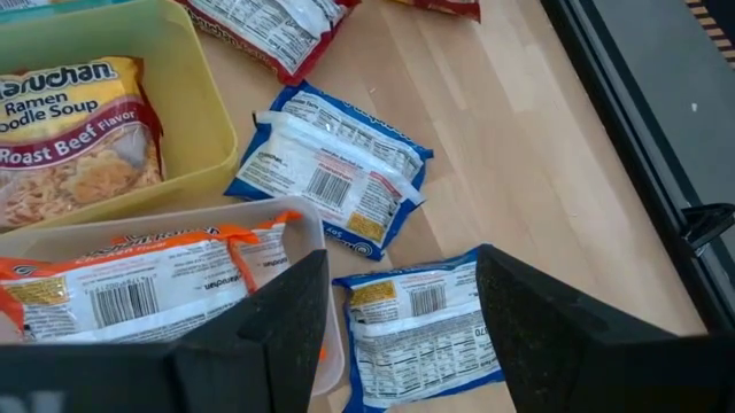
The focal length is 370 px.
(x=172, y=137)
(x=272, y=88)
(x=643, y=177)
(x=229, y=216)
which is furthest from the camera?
(x=643, y=177)

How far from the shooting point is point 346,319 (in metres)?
0.295

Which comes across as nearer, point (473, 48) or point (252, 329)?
point (252, 329)

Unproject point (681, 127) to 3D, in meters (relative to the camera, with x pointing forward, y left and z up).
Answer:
(1.656, -1.419, 0.347)

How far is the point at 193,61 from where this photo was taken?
0.884 ft

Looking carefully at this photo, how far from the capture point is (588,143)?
404mm

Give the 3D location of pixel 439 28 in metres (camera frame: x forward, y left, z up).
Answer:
(0.385, -0.076, 0.184)

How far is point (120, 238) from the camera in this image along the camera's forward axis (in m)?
0.230

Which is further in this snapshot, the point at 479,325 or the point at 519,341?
the point at 479,325

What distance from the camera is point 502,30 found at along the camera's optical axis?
1.327 feet

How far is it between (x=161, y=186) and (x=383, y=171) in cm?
15.7

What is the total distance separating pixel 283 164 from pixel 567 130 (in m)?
0.309

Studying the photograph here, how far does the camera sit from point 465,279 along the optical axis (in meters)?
0.298

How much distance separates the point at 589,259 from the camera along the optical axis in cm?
37.8

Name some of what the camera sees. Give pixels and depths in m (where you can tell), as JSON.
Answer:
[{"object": "Roast Beef packet", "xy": [69, 137], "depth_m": 0.245}, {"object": "blue packet", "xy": [419, 327], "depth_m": 0.282}, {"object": "yellow tray", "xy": [202, 109], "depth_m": 0.283}, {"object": "clear tray", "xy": [306, 224]}, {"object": "orange packet", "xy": [137, 286], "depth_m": 0.199}]

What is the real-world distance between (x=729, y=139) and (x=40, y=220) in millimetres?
2437

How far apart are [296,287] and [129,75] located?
0.270 m

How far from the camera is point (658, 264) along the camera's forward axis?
397mm
